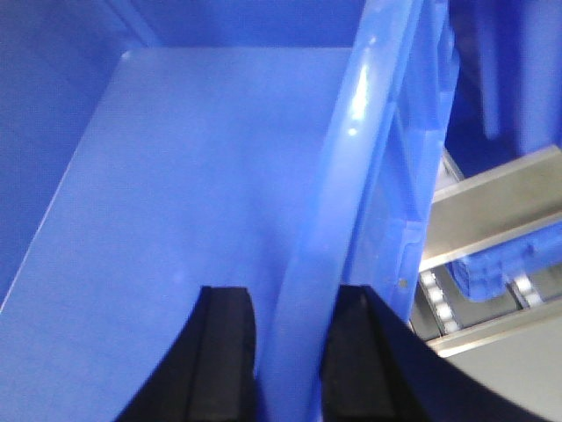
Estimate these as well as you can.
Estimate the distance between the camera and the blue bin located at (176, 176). 34.0cm.
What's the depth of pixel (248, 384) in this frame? 8.1cm.
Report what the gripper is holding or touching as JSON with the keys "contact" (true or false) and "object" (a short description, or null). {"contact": true, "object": "rim of a blue plastic bin"}
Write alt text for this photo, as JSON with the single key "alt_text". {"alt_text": "Close-up of black gripper fingers at the rim of a blue plastic bin, with metal rails and more blue plastic beside it."}
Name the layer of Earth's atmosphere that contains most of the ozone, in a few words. The stratosphere
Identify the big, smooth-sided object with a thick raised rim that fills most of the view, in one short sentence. It looks like a blue plastic bin.
